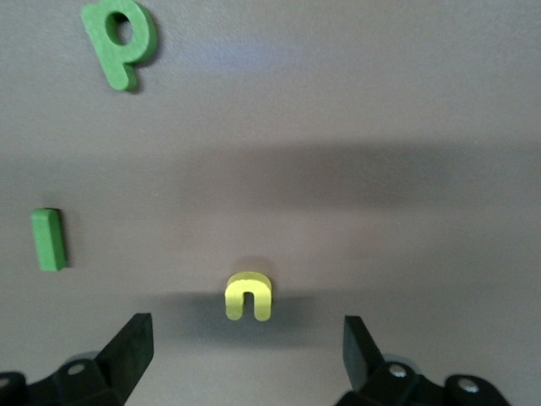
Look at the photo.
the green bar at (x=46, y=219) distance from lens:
15 centimetres
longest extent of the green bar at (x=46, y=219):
3 centimetres
